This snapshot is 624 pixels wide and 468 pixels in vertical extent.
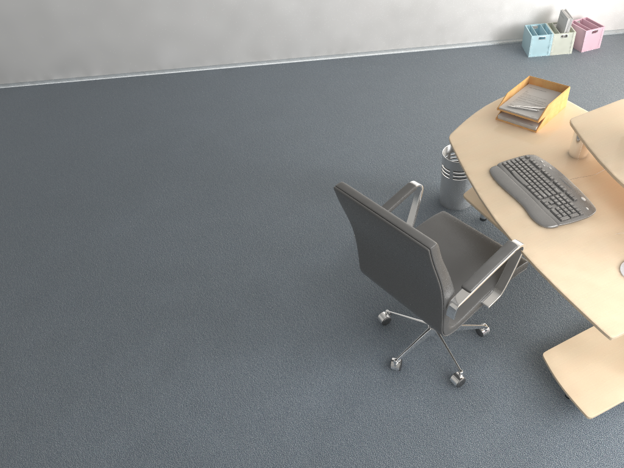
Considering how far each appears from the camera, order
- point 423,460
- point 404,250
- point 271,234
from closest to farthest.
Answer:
point 404,250 < point 423,460 < point 271,234

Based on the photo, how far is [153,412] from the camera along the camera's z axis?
2.60 m

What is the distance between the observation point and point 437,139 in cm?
403

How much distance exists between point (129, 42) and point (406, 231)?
14.5 feet

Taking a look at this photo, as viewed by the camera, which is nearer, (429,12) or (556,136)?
(556,136)

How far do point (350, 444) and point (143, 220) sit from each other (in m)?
2.14

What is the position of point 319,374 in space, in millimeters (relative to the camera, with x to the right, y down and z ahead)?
(34, 690, 2656)

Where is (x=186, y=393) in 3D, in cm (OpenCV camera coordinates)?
(-62, 79, 266)

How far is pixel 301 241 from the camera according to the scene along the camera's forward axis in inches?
133

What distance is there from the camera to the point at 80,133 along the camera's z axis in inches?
185

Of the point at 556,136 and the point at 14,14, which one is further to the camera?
the point at 14,14

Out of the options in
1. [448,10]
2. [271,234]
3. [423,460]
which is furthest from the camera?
[448,10]

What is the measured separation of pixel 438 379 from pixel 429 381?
45mm

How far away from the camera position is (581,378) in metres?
2.33

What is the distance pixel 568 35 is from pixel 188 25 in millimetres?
3417

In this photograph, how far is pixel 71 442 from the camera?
2.53 m

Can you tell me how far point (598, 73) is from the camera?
4.47m

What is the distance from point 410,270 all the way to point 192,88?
3745mm

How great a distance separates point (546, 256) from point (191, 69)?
4.28 m

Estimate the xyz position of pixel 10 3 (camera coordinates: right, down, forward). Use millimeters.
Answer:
(-2812, -2147, 5043)

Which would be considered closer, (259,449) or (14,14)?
(259,449)

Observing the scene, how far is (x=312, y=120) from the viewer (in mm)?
4434

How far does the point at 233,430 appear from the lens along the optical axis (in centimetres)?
249
